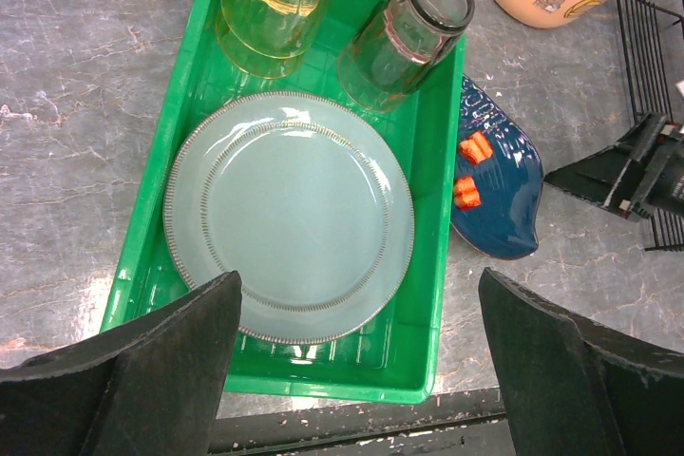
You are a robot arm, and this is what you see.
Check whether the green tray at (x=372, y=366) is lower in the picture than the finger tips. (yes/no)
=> Yes.
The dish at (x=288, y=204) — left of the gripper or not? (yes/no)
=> Yes.
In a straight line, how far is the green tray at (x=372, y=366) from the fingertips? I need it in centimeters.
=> 25.5 centimeters.
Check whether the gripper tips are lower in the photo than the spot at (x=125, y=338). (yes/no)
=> No.
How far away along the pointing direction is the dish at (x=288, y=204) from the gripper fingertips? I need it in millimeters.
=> 167 millimeters.
